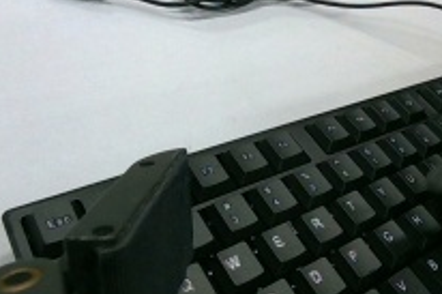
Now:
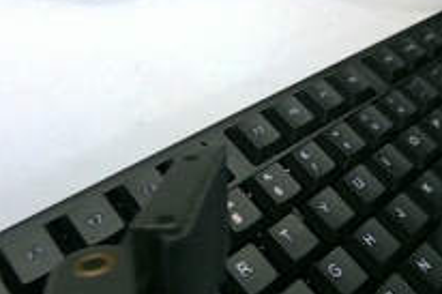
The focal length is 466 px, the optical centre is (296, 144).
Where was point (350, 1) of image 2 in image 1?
[408, 49]
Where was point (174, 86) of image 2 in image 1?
[261, 96]
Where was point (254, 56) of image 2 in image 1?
[325, 82]
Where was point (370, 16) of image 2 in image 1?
[424, 62]
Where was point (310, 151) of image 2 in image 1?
[370, 149]
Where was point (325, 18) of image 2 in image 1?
[385, 60]
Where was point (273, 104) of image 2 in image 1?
[343, 113]
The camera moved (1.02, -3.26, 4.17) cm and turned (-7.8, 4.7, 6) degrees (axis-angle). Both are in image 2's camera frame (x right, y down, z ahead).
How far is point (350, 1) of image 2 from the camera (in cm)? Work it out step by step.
Same point in image 1: (408, 49)
Lens distortion: small
Without the rotation = (408, 49) rotated by (7.8, -4.7, -6) degrees = (358, -27)
Disparity in y = -27 - 1 = -28 px
Pixels from centre = -27 - 144 = -171 px
Depth = (focal length * move down - pixels from centre * move ahead) / disparity = (466 * (-3.26) - (-171) * 4.17) / (-28) = (-1519.16 - (-713.07)) / (-28) = -806.09 / (-28) = 28.8 cm
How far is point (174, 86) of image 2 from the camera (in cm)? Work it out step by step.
Same point in image 1: (261, 96)
Lens distortion: small
Without the rotation = (261, 96) rotated by (7.8, -4.7, -6) degrees = (213, 36)
Disparity in y = 36 - 86 = -50 px
Pixels from centre = 36 - 144 = -108 px
Depth = (focal length * move down - pixels from centre * move ahead) / disparity = (466 * (-3.26) - (-108) * 4.17) / (-50) = (-1519.16 - (-450.36)) / (-50) = -1068.8 / (-50) = 21.4 cm
